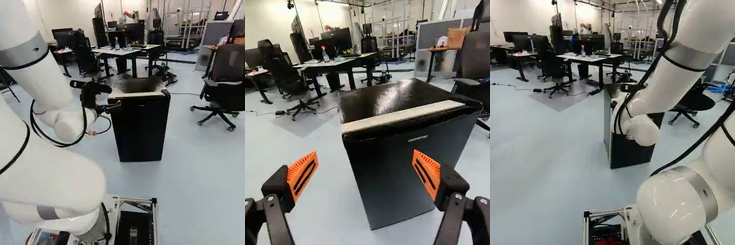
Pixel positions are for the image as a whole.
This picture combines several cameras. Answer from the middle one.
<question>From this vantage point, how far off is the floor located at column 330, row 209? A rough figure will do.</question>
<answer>90 cm.</answer>
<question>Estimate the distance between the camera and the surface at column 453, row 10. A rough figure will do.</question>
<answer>309 cm.</answer>
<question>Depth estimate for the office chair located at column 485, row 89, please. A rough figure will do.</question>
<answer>128 cm.</answer>
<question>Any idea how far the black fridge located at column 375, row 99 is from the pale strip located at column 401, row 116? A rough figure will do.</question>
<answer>17 cm.</answer>
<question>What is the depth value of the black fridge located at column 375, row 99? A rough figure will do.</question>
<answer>54 cm.</answer>
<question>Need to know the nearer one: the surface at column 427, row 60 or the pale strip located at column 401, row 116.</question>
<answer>The pale strip located at column 401, row 116.</answer>
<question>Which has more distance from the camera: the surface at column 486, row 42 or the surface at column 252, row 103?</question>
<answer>The surface at column 252, row 103.</answer>
